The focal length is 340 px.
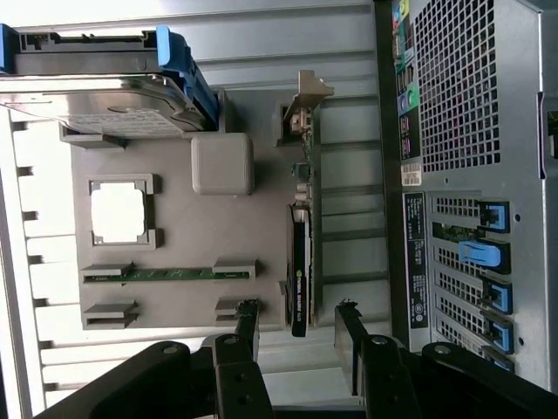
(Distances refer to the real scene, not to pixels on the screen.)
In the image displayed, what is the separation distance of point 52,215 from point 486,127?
1.120 ft

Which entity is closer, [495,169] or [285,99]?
[495,169]

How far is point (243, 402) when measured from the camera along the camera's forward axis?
0.074m

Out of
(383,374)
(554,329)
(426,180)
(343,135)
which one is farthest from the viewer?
(343,135)

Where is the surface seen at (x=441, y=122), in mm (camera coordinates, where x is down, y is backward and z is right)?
(-59, -220, 105)

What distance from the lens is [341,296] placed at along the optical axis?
0.315m

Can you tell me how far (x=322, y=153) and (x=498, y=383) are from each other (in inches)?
9.67

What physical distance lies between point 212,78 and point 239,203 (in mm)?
113

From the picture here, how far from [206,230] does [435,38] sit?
0.741 feet

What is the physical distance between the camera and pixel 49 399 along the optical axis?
1.051ft

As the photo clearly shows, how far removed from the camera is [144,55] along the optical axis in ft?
0.490

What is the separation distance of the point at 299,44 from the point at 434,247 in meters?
0.209

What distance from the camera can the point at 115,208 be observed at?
28.5 centimetres

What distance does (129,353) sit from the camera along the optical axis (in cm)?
31.8

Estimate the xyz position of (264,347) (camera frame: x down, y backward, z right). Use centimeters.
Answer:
(12.4, -31.8, -1.3)

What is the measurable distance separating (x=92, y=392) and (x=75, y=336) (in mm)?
291

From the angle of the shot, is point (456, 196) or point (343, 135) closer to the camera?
point (456, 196)

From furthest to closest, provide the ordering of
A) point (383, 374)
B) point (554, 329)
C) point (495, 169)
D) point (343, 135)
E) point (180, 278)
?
point (343, 135)
point (180, 278)
point (495, 169)
point (554, 329)
point (383, 374)

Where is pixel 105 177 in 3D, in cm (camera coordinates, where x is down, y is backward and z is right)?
(-3.0, -28.8, -14.5)

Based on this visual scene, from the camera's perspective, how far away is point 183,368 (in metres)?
0.093

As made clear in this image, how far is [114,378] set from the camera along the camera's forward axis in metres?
0.082

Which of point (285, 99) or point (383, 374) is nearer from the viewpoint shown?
point (383, 374)

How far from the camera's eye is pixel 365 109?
0.999 ft
